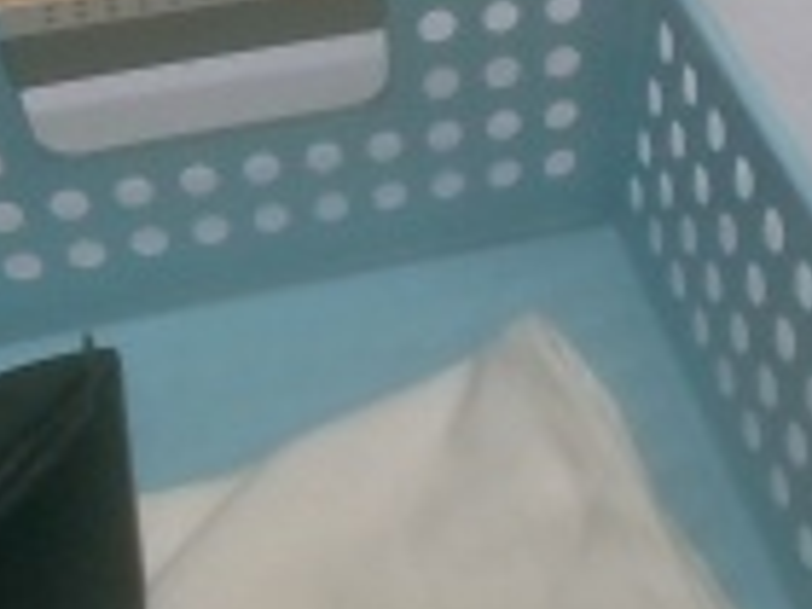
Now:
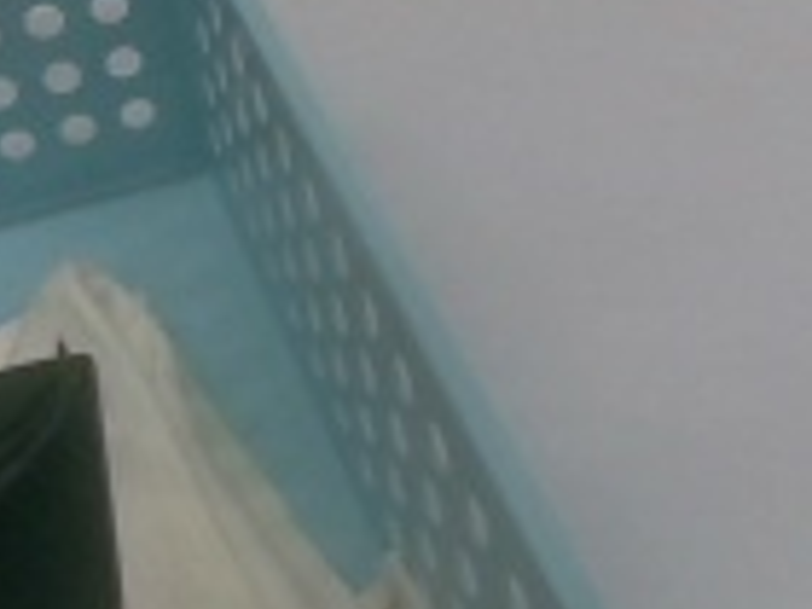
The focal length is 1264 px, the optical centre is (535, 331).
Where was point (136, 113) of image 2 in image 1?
[559, 162]
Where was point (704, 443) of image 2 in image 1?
out of view
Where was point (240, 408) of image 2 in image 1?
[655, 465]
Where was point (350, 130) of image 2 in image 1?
hidden
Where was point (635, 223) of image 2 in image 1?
out of view
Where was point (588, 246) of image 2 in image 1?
out of view
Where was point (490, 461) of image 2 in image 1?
out of view
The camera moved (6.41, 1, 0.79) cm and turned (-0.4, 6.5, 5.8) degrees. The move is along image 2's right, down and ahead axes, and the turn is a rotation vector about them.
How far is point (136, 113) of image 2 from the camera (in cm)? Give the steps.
Same point in image 1: (559, 162)
Lens distortion: small
Without the rotation = (559, 162) rotated by (0.4, -6.5, -5.8) degrees = (398, 158)
Disparity in x = 398 - 136 = 262 px
Pixels from centre = 398 - 535 = -137 px
Depth = (focal length × move right - pixels from centre × move ahead) / disparity = (1264 × 6.41 - (-137) × 0.79) / 262 = (8102.24 - (-108.23)) / 262 = 8210.47 / 262 = 31.3 cm
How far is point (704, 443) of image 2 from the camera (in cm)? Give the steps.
Same point in image 1: out of view, so can't triangulate
Estimated depth ≈ 28.9 cm
